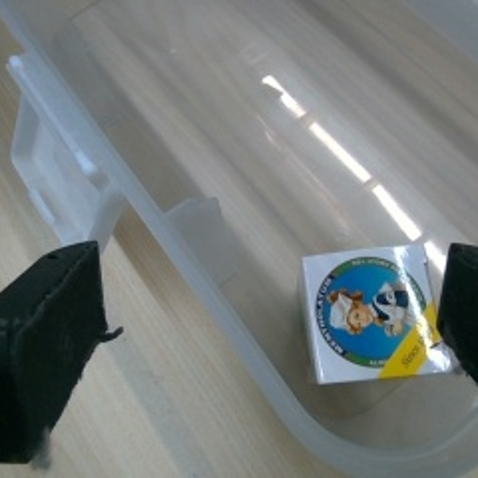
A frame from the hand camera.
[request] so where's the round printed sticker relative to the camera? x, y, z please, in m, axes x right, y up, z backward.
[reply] (0.048, -0.022, -0.149)
